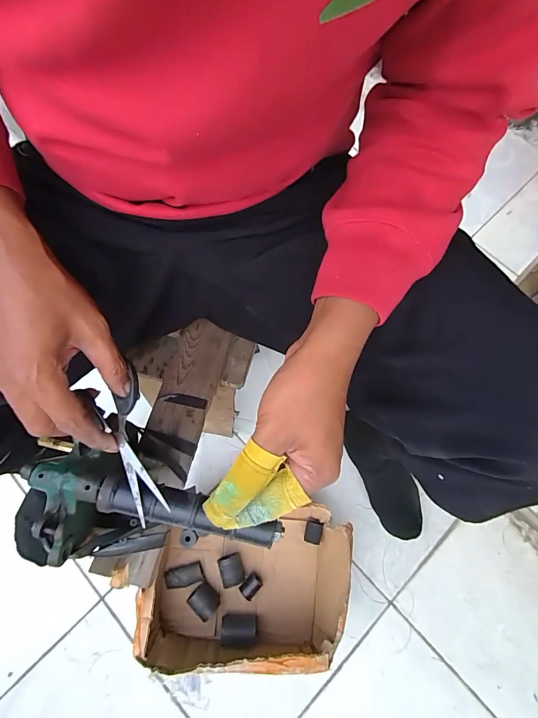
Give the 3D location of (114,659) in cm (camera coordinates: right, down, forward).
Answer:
(-28.9, 56.4, 66.0)

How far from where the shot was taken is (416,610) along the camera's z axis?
697mm

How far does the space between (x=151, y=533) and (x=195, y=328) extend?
10.35 inches

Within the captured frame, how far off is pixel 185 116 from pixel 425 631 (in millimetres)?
898

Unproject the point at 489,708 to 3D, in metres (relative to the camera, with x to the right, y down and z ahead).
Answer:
(0.410, 0.648, 0.654)

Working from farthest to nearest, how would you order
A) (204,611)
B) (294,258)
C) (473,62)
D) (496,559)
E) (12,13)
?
(496,559), (204,611), (294,258), (473,62), (12,13)

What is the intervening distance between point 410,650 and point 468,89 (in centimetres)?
87.6

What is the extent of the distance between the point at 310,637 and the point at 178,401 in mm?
544

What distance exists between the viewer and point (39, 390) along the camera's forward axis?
0.26 metres

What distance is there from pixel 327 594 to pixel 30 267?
70.3 cm

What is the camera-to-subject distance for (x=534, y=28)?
21.1 centimetres

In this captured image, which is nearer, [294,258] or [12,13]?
[12,13]

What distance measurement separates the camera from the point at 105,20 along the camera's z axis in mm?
184

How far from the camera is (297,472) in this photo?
10.29 inches

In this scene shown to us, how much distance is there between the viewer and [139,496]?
0.986ft

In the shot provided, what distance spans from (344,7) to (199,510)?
346 millimetres

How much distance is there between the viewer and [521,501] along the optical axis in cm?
36.1

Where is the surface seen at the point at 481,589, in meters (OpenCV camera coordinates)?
(0.426, 0.462, 0.707)

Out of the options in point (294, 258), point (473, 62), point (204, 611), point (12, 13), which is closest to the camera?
point (12, 13)

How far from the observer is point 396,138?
0.28 metres

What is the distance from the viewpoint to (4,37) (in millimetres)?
207

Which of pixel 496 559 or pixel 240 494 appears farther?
pixel 496 559
